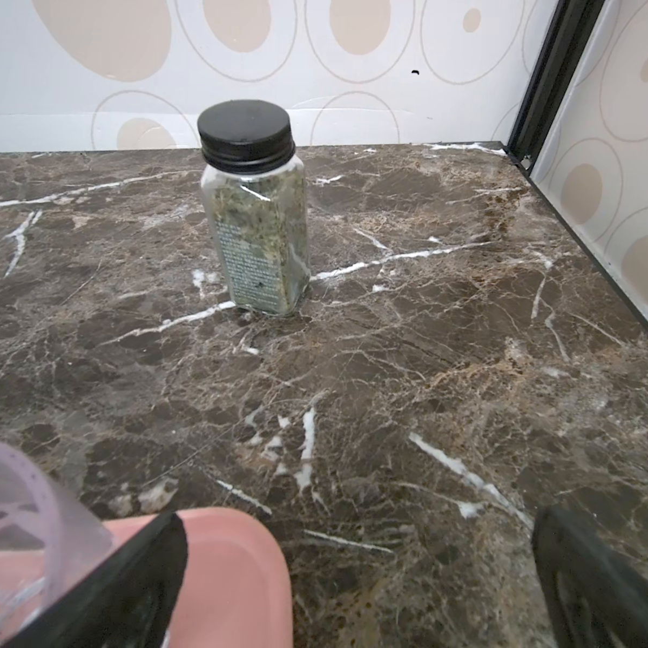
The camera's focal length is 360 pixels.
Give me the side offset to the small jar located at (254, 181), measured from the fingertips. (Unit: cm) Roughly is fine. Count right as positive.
-5
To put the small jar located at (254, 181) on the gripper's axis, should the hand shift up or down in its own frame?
up
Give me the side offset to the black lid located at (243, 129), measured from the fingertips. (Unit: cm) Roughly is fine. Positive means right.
-5
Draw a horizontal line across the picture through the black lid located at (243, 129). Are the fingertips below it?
yes
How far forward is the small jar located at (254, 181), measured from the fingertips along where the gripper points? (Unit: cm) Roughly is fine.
11
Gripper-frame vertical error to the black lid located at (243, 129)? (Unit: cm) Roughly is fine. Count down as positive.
-9
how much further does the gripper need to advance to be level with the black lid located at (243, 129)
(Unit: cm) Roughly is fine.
12
